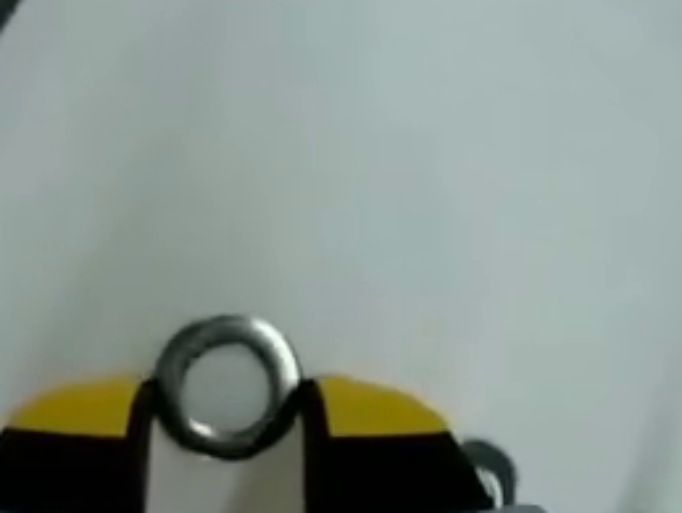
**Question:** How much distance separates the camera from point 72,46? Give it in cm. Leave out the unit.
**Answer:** 14

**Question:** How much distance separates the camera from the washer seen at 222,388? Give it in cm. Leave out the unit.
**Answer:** 13

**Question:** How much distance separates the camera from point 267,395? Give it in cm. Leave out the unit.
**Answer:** 13

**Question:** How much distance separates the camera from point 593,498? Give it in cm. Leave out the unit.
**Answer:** 14

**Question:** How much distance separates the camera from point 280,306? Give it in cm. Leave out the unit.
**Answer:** 14

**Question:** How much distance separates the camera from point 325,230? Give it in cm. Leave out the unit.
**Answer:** 15

